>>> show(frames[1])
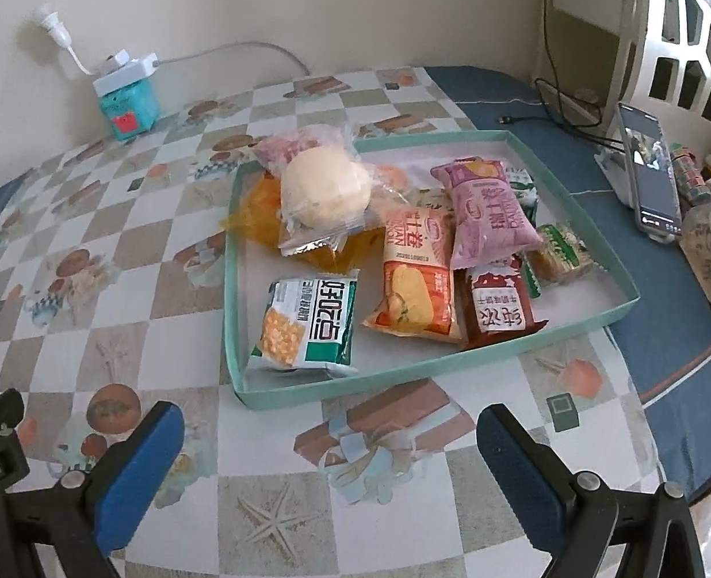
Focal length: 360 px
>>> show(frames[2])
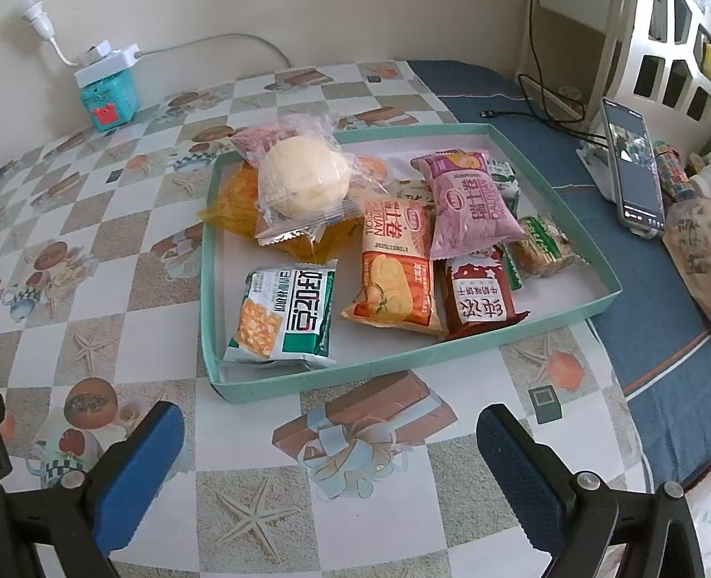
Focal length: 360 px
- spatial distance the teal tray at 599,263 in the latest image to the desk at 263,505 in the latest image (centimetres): 29
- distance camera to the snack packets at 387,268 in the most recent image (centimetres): 21
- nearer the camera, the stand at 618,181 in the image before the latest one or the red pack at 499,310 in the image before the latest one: red pack
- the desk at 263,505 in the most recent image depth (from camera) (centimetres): 16
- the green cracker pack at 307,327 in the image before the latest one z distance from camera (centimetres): 21
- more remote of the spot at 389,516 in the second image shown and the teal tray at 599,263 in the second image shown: teal tray at 599,263 in the second image shown
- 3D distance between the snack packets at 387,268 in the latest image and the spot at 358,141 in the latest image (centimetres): 18
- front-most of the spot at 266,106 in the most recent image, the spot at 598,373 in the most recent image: spot at 598,373 in the most recent image
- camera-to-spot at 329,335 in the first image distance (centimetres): 20
